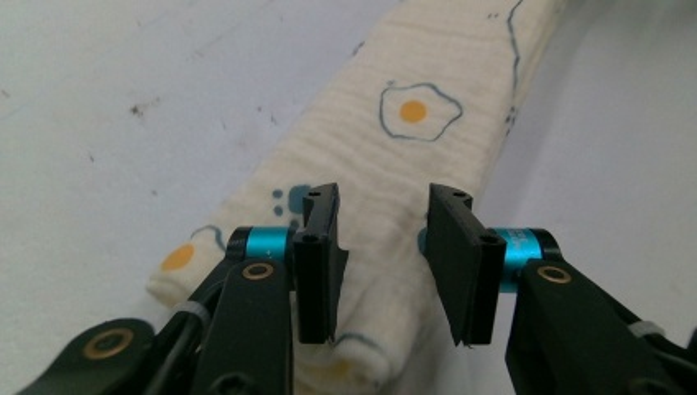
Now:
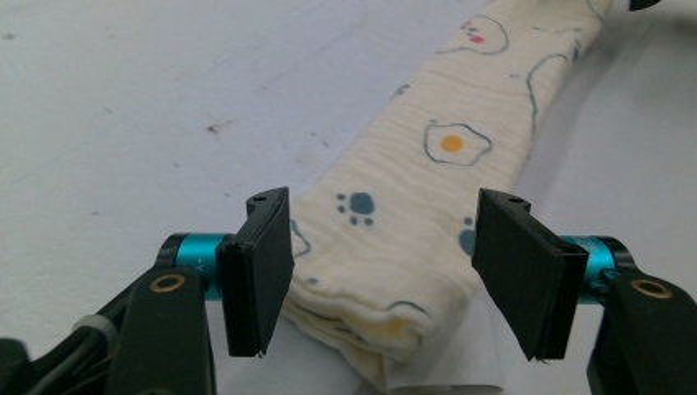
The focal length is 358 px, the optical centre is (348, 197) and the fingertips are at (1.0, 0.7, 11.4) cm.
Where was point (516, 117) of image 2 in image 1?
[494, 69]
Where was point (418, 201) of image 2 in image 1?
[370, 192]
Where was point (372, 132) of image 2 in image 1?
[316, 105]
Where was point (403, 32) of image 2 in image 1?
out of view
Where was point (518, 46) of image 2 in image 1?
out of view
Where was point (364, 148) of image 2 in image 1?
[305, 126]
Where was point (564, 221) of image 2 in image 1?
[556, 198]
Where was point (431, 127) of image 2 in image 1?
[388, 91]
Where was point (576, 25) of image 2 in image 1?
out of view
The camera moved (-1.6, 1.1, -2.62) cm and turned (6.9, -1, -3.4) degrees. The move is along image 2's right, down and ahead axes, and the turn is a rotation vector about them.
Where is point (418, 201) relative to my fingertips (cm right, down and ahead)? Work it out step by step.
Match in image 1: (370, 192)
Lens distortion: small
Corrected for the turn = (370, 192) rotated by (-6.9, 1, 3.4) degrees = (375, 237)
Parallax in x = 375 - 418 = -43 px
Pixels from centre = 375 - 348 = 27 px
Depth = (focal length * move right - pixels from centre * move ahead) / parallax = (358 * (-1.6) - 27 * (-2.62)) / (-43) = (-572.8 - (-70.74)) / (-43) = -502.06 / (-43) = 11.7 cm
Right of the camera = (x - centre x) * depth / focal length = (418 - 348) * 11.7 / 358 = 2.3 cm
Down from the camera = (y - centre y) * depth / focal length = (201 - 197) * 11.7 / 358 = 0.1 cm
From the fingertips = (right, down, depth) - fingertips = (2.3, 0.1, 11.7) - (1.0, 0.7, 11.4) = (1.3, -0.6, 0.3) cm
Between the fingers? maybe
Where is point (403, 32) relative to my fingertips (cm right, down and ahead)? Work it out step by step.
Match in image 1: out of view, so can't triangulate
Depth by eye ~ 25.1 cm
Right of the camera = (x - centre x) * depth / focal length = (403 - 348) * 25.1 / 358 = 3.9 cm
Down from the camera = (y - centre y) * depth / focal length = (32 - 197) * 25.1 / 358 = -11.6 cm
From the fingertips = (right, down, depth) - fingertips = (3.9, -11.6, 25.1) - (1.0, 0.7, 11.4) = (2.9, -12.3, 13.7) cm
Between the fingers? no
